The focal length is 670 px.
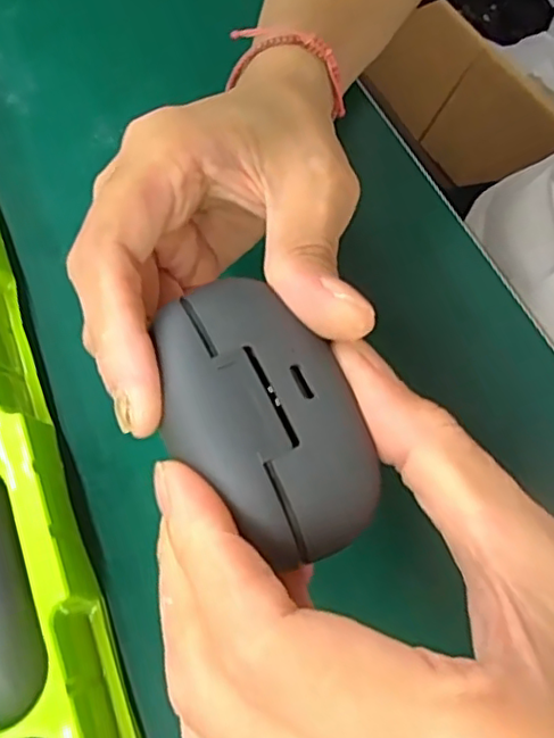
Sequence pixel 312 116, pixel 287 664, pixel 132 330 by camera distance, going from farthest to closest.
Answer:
pixel 312 116 > pixel 132 330 > pixel 287 664

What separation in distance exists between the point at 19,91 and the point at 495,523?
0.279 m

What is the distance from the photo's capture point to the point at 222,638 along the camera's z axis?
12.8cm

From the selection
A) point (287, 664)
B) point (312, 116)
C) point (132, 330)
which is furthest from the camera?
point (312, 116)

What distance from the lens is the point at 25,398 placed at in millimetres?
231

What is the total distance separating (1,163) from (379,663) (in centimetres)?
25.5

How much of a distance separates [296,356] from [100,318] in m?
0.047

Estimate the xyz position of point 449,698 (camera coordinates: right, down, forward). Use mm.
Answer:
(25, 49, 118)

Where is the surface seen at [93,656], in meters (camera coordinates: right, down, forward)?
(-0.057, 0.084, 0.210)

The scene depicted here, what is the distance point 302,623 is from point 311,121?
0.144m

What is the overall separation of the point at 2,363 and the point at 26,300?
0.130 ft

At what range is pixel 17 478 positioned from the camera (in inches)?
8.01

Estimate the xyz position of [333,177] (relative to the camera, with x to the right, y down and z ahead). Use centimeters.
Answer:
(1.4, -5.4, 18.6)

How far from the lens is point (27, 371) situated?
0.238 metres

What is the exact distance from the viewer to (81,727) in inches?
7.24

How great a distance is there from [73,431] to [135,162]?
0.366 ft

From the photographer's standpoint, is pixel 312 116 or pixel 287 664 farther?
pixel 312 116

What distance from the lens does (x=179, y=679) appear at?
138 mm

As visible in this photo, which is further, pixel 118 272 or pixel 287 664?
pixel 118 272

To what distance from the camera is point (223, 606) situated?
0.423 feet

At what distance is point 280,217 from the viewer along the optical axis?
18.4 centimetres

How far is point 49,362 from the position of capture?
0.249m
